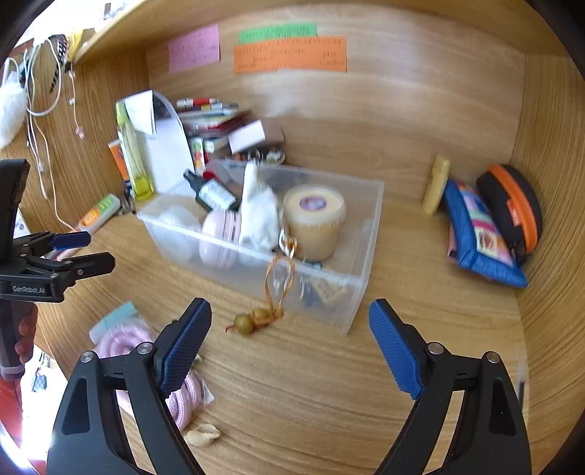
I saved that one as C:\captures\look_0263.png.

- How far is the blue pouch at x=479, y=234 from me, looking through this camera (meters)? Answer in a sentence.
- Relative to the camera, the blue pouch at x=479, y=234 sits at a depth of 0.200 m.
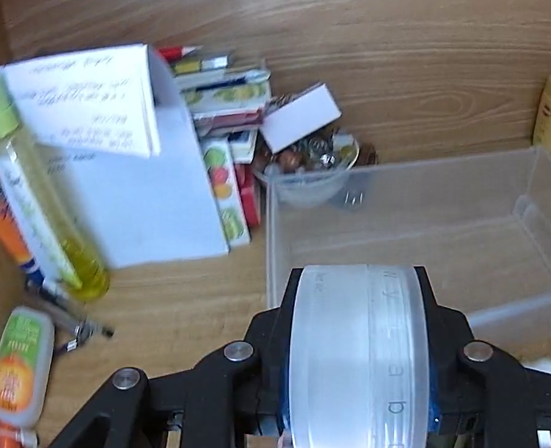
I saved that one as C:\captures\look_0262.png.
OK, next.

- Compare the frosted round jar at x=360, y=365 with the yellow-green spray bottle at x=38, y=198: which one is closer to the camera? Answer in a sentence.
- Of the yellow-green spray bottle at x=38, y=198 and the frosted round jar at x=360, y=365, the one nearer the lens is the frosted round jar.
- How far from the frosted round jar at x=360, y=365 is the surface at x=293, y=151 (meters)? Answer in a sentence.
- The 3D distance between the surface at x=293, y=151 and the frosted round jar at x=360, y=365 comes to 0.297 m.
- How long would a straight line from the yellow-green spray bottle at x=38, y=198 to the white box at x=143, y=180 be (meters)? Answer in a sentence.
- The yellow-green spray bottle at x=38, y=198 and the white box at x=143, y=180 are 0.095 m apart.
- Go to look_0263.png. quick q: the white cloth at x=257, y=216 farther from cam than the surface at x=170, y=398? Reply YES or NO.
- YES
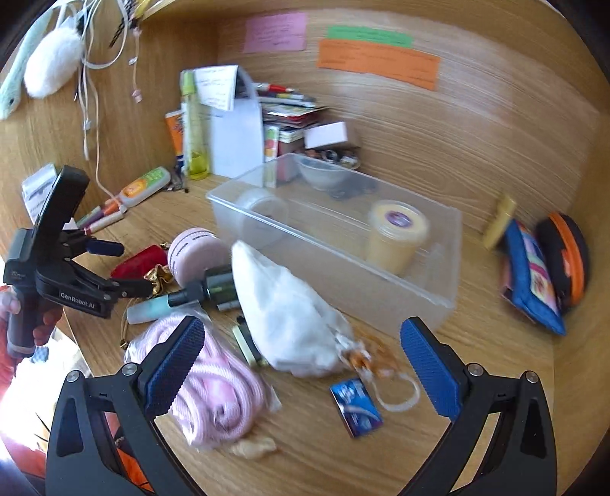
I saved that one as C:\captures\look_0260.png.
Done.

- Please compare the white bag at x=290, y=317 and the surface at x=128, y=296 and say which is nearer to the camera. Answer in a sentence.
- Of the surface at x=128, y=296 and the white bag at x=290, y=317, the one nearer the lens is the white bag at x=290, y=317.
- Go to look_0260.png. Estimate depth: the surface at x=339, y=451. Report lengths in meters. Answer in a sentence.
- The surface at x=339, y=451 lies at roughly 0.130 m from the camera.
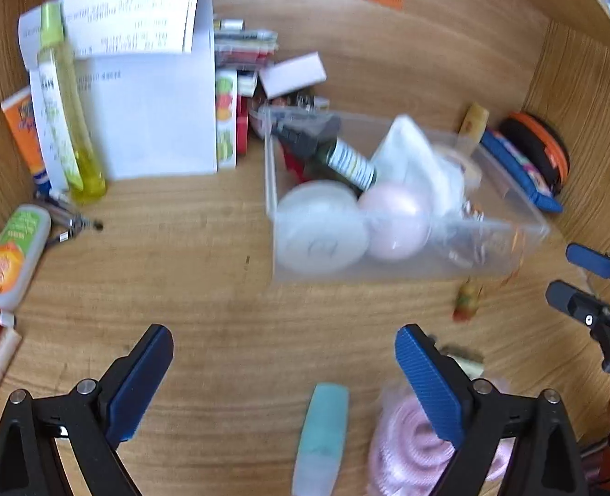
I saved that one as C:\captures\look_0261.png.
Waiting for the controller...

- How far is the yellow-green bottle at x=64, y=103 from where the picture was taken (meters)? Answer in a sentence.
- The distance between the lens and the yellow-green bottle at x=64, y=103 is 0.155 m.
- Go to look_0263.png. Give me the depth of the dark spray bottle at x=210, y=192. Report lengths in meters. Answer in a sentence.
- The depth of the dark spray bottle at x=210, y=192 is 0.262 m.
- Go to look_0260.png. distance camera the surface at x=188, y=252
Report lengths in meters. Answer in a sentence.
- The camera sees the surface at x=188, y=252 at a depth of 0.193 m.
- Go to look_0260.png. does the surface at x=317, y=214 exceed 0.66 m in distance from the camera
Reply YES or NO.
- NO
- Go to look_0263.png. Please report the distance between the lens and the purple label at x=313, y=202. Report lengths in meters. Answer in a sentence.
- From where the picture was taken, the purple label at x=313, y=202 is about 0.238 m away.
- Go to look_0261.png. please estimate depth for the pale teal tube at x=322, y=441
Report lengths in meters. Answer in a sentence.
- The z-distance from the camera to the pale teal tube at x=322, y=441 is 0.127 m.
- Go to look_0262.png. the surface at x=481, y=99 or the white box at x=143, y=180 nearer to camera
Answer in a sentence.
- Comparing how far the surface at x=481, y=99 and the white box at x=143, y=180 are from the camera, the nearer is the white box at x=143, y=180.
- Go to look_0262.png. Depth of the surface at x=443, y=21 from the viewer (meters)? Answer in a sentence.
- From the lens, the surface at x=443, y=21 is about 0.336 m away.
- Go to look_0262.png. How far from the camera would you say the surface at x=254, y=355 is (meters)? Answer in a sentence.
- The estimated depth of the surface at x=254, y=355 from the camera is 0.083 m.
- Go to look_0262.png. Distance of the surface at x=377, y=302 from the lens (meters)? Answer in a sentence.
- The surface at x=377, y=302 has a depth from the camera of 0.087 m.
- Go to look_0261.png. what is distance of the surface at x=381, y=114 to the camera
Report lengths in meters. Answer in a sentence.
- Measured from the camera, the surface at x=381, y=114 is 0.399 m away.
